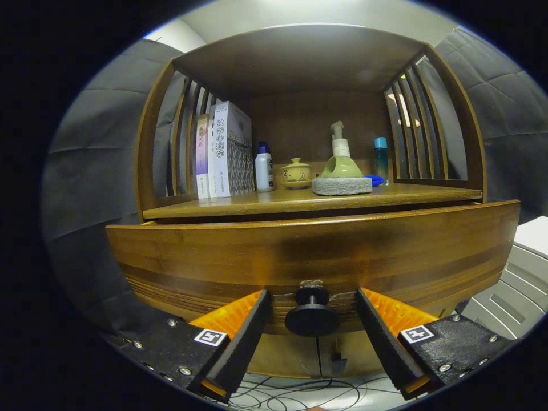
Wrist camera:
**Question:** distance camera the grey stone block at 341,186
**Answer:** about 21.4 centimetres

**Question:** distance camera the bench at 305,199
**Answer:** about 20.0 centimetres

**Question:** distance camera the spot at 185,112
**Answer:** about 35.8 centimetres

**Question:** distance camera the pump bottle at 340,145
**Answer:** about 43.2 centimetres

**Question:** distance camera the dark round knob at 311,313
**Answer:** about 10.4 centimetres

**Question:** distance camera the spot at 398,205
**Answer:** about 17.0 centimetres

